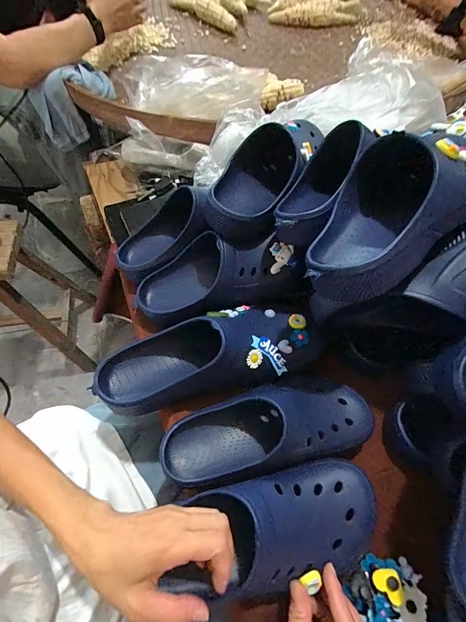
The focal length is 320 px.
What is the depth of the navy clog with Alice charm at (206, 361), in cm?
40.8
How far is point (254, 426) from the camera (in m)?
0.34
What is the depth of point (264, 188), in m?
0.42
